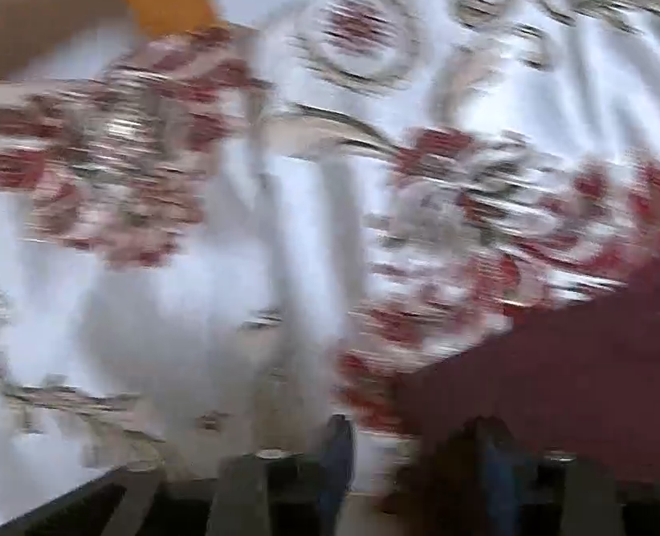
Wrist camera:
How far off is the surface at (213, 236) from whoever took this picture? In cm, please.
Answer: 25.8 cm
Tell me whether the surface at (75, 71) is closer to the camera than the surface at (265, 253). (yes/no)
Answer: no
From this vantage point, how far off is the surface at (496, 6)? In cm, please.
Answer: 28.0 cm
